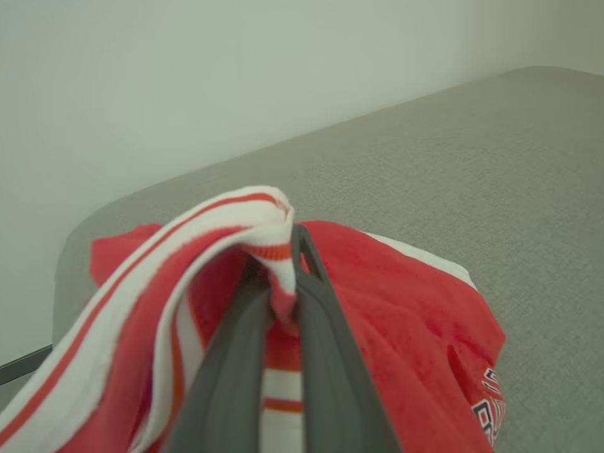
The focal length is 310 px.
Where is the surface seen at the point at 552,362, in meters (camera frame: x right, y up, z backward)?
(0.158, -0.086, -0.200)

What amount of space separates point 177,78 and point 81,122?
144mm

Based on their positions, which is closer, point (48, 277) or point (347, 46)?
point (48, 277)

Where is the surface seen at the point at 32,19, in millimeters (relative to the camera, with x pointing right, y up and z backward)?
(-296, 231, -317)

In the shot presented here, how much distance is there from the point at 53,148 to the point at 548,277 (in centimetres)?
54.9

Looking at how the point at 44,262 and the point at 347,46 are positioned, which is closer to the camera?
the point at 44,262

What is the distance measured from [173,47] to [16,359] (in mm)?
569

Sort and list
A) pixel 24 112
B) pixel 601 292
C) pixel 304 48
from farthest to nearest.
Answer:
pixel 304 48
pixel 24 112
pixel 601 292

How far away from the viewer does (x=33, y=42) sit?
0.326 meters

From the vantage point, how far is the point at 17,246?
15.55 inches

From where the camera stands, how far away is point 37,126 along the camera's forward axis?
359 mm

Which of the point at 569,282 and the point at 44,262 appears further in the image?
the point at 44,262

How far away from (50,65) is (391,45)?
22.92 inches

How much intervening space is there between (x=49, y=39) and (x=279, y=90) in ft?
1.068

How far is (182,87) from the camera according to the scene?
0.447 meters

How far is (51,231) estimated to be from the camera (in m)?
0.415

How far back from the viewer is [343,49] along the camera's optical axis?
1.920ft

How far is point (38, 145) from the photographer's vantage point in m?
0.366

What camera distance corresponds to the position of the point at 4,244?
38.4 centimetres

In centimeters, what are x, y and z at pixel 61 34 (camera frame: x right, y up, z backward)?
(-27.8, 22.5, -34.0)

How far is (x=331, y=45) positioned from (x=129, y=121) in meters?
0.364

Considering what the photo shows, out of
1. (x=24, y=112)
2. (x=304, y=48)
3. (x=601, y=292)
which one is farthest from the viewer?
(x=304, y=48)

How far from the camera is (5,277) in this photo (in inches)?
15.79
